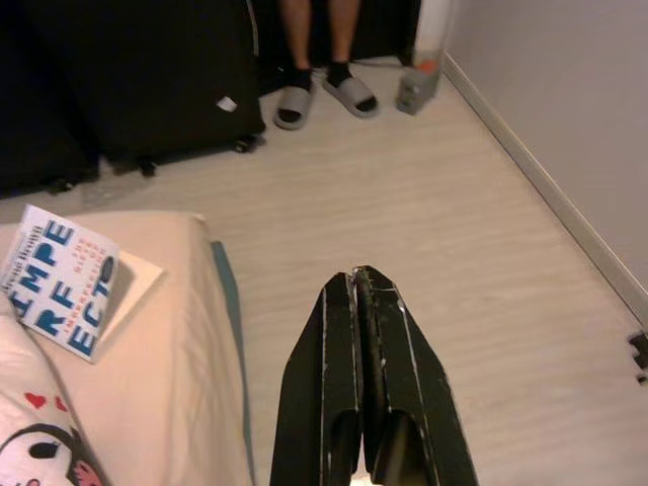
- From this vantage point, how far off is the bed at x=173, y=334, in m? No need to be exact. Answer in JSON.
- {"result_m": 0.53}
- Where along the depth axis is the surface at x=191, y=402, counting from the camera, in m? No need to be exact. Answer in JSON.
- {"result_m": 0.48}
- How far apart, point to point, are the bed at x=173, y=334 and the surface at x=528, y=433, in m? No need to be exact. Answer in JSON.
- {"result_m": 0.70}
